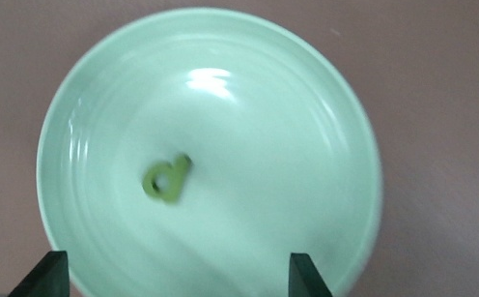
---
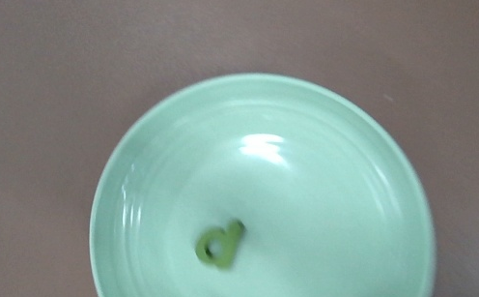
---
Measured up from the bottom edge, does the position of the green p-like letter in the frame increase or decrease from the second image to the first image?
increase
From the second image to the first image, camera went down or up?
down
